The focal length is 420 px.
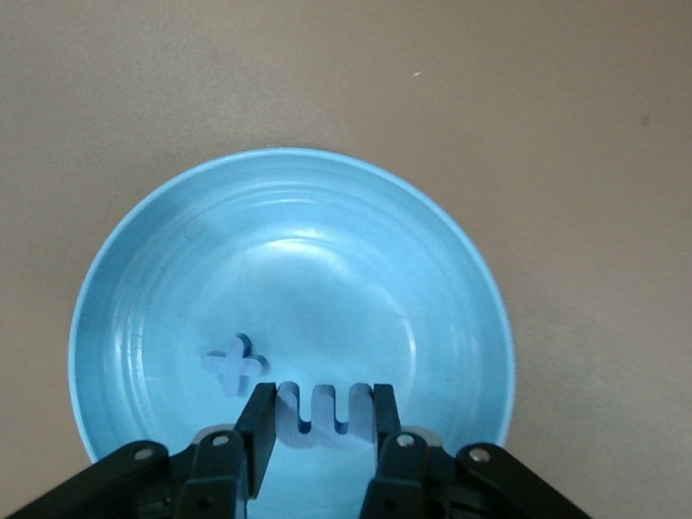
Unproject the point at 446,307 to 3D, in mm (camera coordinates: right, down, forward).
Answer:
(45, 20, 197)

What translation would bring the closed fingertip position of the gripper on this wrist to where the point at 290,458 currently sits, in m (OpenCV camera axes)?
(-0.020, 0.037, 0.047)

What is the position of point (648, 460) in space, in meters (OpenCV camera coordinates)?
(0.151, 0.099, 0.209)

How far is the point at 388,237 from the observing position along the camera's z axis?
19.7 centimetres

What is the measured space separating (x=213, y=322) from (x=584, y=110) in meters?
0.21

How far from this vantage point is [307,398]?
20.6 cm

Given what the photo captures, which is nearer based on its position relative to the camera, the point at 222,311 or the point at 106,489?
the point at 106,489

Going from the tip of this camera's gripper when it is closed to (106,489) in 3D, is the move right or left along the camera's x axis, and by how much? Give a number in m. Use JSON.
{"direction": "left", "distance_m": 0.045}

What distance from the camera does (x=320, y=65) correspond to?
0.20 metres

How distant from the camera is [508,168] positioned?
0.665ft

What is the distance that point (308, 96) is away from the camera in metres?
0.20

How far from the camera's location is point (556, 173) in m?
0.20

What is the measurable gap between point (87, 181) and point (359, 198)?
0.459ft

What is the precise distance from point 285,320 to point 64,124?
0.491 feet

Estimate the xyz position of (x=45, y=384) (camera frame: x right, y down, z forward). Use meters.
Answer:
(-0.161, 0.064, 0.220)

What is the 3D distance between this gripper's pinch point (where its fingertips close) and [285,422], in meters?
0.02

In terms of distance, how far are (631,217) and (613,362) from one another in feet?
0.24

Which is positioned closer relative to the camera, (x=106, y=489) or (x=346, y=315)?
(x=106, y=489)

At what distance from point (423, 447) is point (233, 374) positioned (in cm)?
12.0

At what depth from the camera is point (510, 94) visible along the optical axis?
200mm

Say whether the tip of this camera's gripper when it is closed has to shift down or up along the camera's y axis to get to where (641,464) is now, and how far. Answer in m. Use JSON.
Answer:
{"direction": "down", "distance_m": 0.039}

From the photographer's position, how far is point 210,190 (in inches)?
7.46

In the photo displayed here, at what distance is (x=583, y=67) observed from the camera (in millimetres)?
198

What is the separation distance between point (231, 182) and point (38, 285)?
4.81 inches
